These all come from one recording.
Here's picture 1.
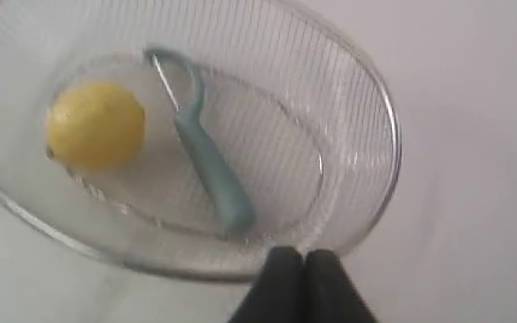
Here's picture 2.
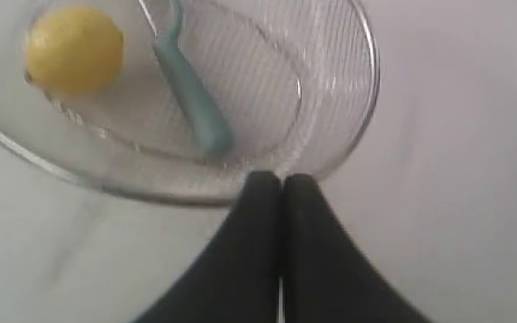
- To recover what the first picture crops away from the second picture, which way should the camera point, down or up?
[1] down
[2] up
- 1
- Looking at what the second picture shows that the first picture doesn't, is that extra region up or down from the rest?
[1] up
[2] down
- 2
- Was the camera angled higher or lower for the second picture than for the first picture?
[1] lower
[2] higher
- 1
